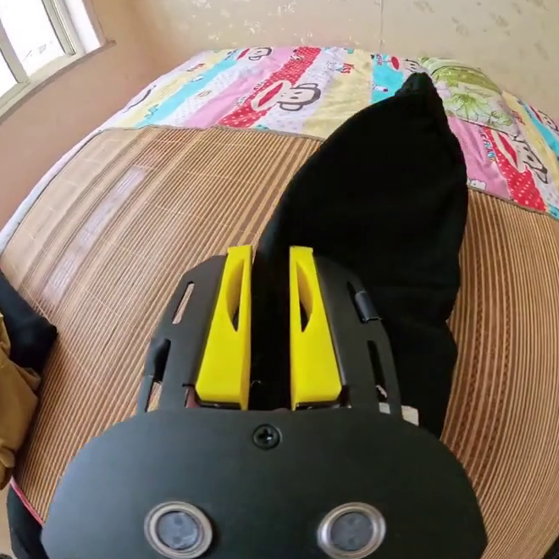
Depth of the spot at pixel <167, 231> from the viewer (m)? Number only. 0.325
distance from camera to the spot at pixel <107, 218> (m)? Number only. 0.355
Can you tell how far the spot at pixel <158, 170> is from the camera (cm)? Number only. 39.4
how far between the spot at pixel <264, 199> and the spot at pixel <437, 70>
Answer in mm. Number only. 840
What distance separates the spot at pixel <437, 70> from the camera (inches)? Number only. 20.0
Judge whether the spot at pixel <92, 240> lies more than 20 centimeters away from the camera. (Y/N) Y
